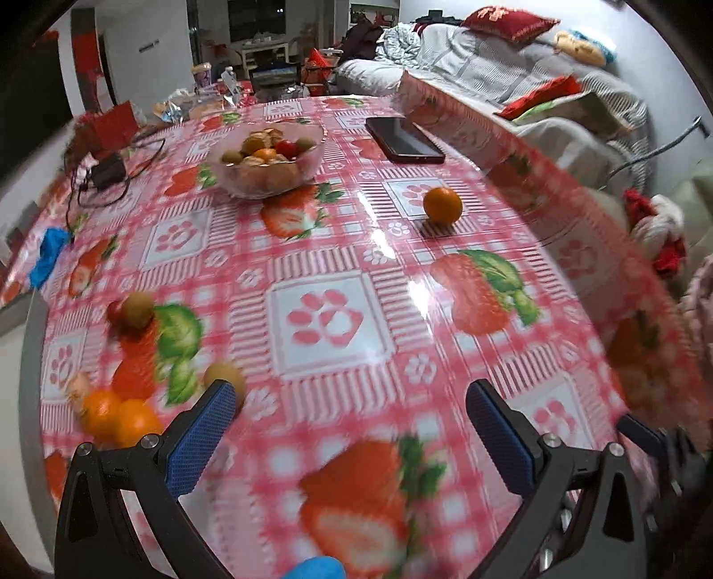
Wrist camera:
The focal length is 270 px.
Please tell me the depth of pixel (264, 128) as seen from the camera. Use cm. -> Its depth is about 26.2 centimeters.
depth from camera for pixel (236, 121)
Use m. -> Around 0.407 meters.
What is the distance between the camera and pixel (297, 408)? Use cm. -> It's about 14.4 centimeters away.
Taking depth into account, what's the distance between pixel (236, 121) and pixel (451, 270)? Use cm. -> Roughly 48.6 centimeters.
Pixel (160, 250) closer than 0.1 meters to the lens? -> no
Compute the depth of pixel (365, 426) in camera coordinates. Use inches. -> 5.5 inches from the camera.
